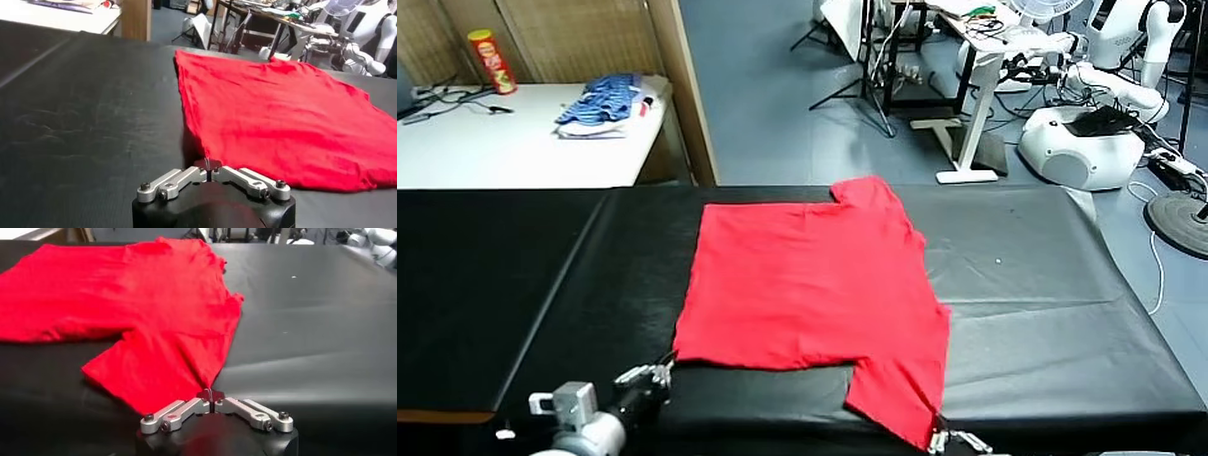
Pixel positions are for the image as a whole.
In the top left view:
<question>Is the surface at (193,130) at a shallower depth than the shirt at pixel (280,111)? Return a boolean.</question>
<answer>True</answer>
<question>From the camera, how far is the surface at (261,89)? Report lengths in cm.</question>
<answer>44.9 cm.</answer>
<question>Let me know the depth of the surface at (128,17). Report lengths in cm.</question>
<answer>105.4 cm.</answer>
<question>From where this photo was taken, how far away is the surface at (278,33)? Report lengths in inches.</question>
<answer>90.1 in.</answer>
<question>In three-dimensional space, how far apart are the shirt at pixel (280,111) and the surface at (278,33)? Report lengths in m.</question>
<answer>2.245 m.</answer>
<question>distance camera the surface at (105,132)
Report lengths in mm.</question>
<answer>268 mm.</answer>
